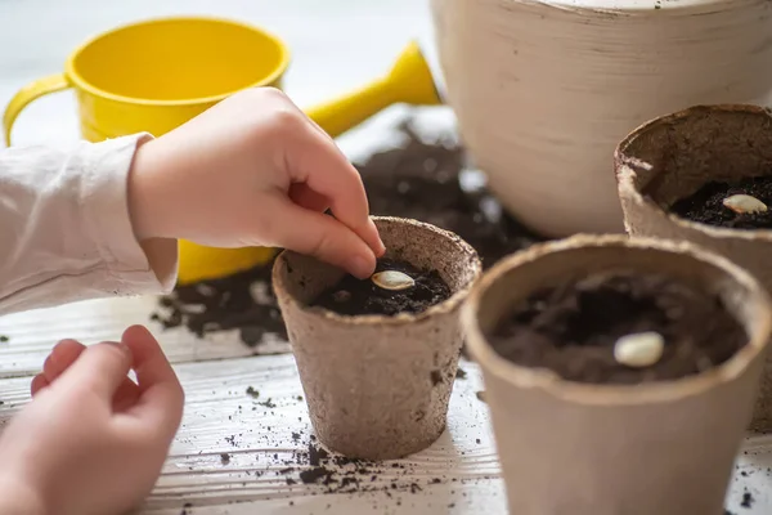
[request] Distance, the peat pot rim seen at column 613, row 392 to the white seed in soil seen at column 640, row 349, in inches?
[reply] Approx. 1.3 in.
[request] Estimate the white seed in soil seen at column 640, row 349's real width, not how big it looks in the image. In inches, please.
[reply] Approx. 0.4 in.
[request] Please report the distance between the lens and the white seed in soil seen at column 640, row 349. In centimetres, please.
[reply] Approx. 41.4 cm.
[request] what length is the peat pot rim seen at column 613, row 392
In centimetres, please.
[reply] Approx. 8.0 cm.
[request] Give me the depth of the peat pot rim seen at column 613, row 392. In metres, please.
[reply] Approx. 0.384 m.
